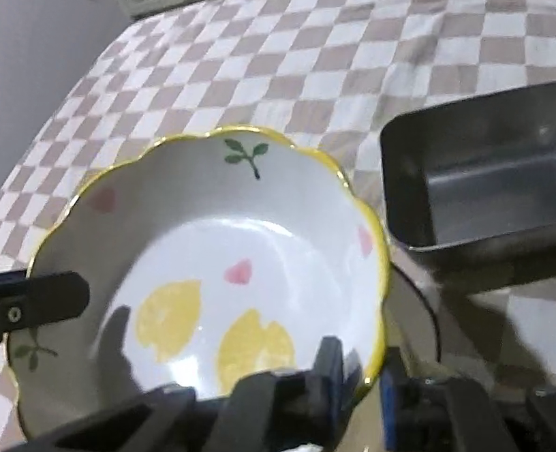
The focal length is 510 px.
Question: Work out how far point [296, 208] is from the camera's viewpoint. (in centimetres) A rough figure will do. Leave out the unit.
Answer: 19

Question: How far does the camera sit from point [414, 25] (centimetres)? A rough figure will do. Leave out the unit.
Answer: 44

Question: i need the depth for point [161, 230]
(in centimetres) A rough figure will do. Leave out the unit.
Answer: 21

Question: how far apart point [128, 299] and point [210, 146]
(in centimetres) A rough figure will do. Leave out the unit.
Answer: 7

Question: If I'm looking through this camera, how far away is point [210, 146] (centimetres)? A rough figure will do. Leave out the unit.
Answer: 20

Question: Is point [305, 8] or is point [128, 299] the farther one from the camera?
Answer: point [305, 8]

